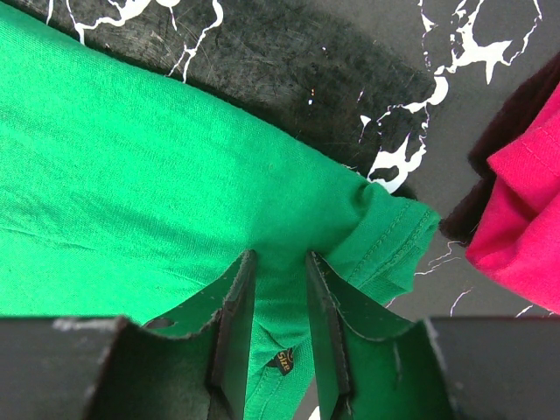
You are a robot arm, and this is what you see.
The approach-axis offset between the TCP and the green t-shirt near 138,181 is 2.1 cm.
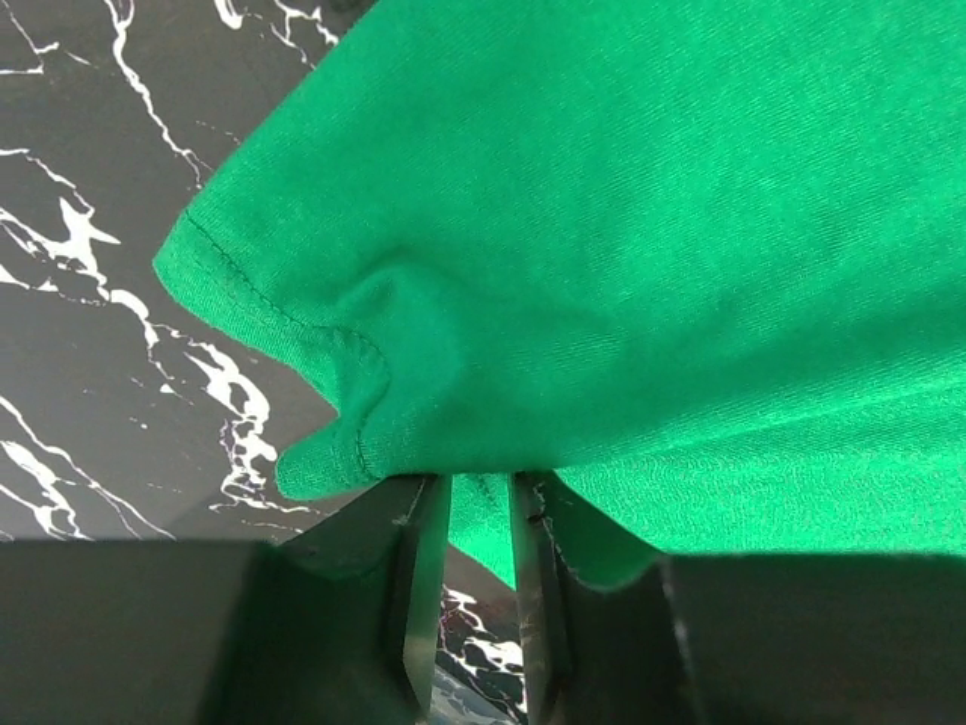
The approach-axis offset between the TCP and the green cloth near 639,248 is 0.8 cm.
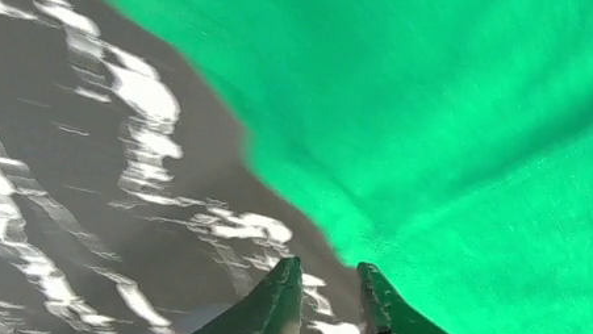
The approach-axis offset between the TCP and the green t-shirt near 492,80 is 4.9 cm.
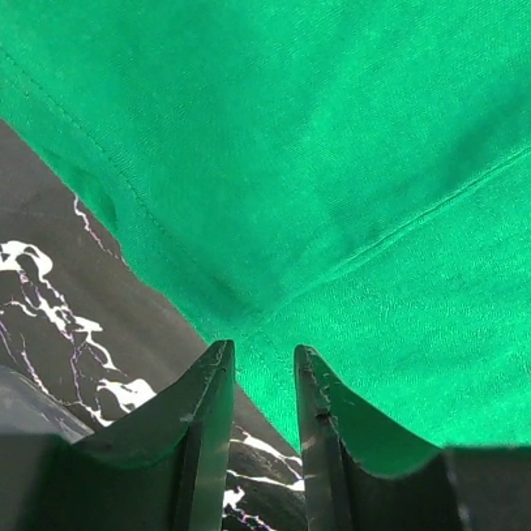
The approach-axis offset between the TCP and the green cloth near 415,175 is 4.2 cm.
